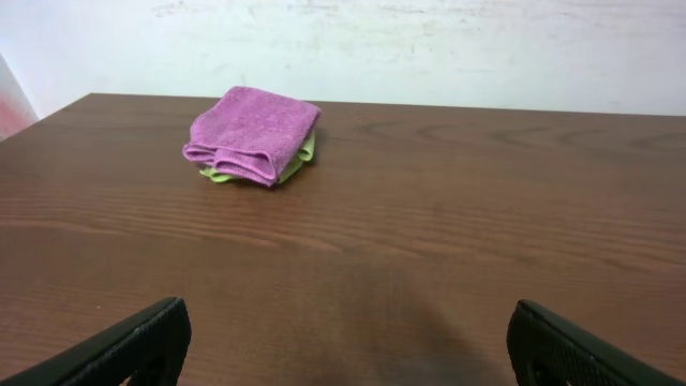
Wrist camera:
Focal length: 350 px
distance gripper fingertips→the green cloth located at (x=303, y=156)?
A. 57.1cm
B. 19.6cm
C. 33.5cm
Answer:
C
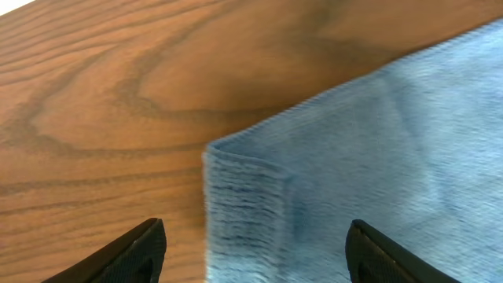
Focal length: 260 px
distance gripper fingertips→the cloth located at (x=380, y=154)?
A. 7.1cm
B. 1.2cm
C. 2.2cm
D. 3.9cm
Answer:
A
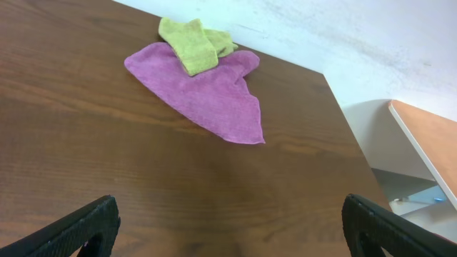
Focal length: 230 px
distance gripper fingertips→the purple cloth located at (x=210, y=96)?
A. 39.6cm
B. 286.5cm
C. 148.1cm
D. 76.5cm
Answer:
A
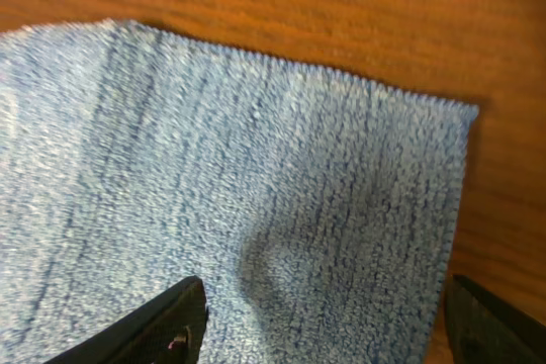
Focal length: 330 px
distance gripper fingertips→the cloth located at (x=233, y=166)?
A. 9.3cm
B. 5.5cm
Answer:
B
